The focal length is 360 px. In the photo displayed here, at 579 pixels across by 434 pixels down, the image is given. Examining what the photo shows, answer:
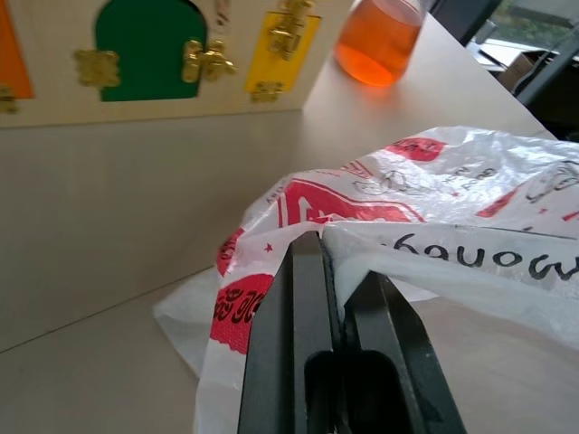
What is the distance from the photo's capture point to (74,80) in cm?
18.9

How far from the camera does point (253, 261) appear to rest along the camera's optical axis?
129 millimetres

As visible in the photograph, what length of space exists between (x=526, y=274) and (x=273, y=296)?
0.07 m

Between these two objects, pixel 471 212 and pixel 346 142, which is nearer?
pixel 471 212

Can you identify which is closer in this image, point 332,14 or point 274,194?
point 274,194

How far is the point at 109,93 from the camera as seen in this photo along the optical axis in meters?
0.21

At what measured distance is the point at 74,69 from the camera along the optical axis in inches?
7.28

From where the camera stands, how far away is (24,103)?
18.8 centimetres

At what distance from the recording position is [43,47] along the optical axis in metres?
0.17

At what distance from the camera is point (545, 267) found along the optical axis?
0.303 feet

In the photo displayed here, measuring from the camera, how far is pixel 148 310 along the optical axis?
6.94 inches

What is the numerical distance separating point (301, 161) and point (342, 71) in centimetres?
14.4

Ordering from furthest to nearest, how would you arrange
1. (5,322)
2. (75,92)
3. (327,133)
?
(327,133)
(75,92)
(5,322)

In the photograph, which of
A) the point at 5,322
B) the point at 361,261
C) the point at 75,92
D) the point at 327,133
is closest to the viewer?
the point at 361,261

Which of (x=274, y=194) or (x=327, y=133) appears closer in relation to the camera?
(x=274, y=194)

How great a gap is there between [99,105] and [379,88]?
265mm

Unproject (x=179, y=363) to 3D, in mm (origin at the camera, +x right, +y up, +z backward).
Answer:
(-53, -69, -168)

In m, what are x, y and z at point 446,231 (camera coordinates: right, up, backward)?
(0.043, -0.004, -0.098)

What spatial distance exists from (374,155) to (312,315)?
0.523 feet

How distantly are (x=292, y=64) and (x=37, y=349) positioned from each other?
0.23 m

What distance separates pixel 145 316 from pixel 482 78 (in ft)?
1.63

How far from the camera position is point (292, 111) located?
0.30 metres

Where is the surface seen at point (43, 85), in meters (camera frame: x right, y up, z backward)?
(-0.129, 0.070, -0.184)
